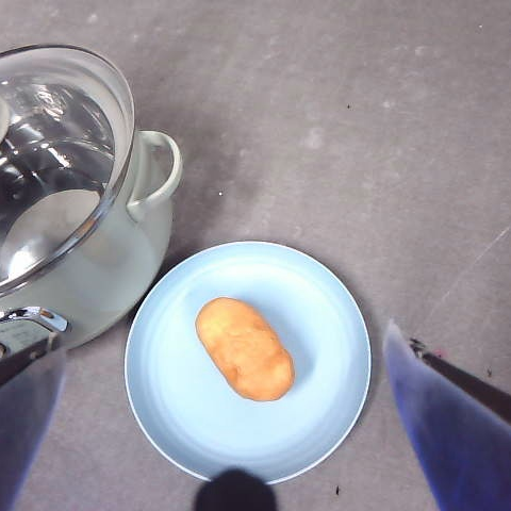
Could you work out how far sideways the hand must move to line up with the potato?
right: 1.3 cm
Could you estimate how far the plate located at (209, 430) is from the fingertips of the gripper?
27.8 cm
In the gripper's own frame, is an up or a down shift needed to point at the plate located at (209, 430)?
down
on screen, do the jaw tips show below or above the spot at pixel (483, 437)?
above
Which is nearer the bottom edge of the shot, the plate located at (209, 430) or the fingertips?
the plate located at (209, 430)
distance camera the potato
35.7 cm
